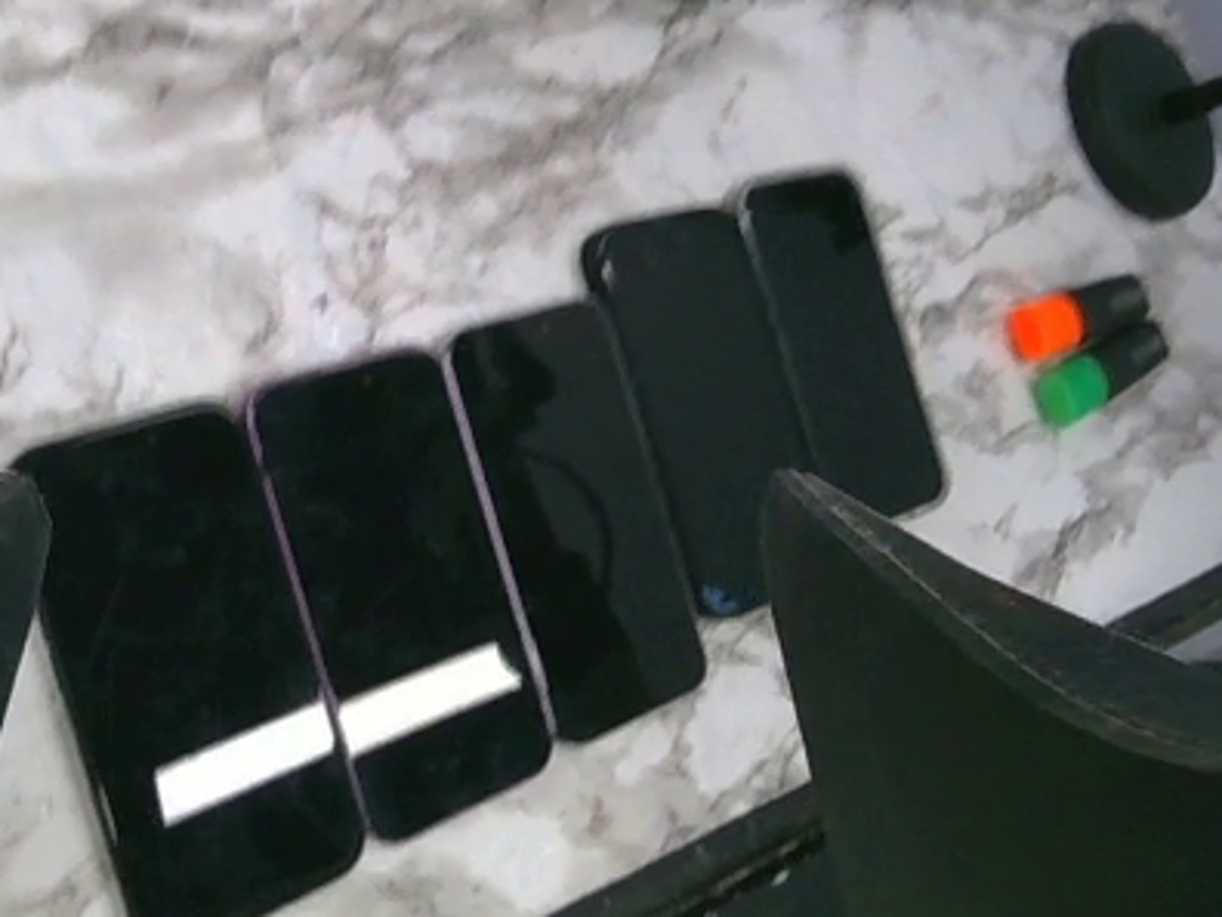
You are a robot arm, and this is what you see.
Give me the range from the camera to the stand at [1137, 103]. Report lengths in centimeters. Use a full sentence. The camera is separated from the stand at [1137, 103] by 63.8cm.
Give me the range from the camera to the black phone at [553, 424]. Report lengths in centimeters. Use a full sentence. The camera is separated from the black phone at [553, 424] by 41.8cm.
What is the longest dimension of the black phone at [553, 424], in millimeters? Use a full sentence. In the real world, the longest dimension of the black phone at [553, 424] is about 141mm.
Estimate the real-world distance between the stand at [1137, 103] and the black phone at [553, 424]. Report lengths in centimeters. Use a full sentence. In the real scene, the stand at [1137, 103] and the black phone at [553, 424] are separated by 42.5cm, point to point.
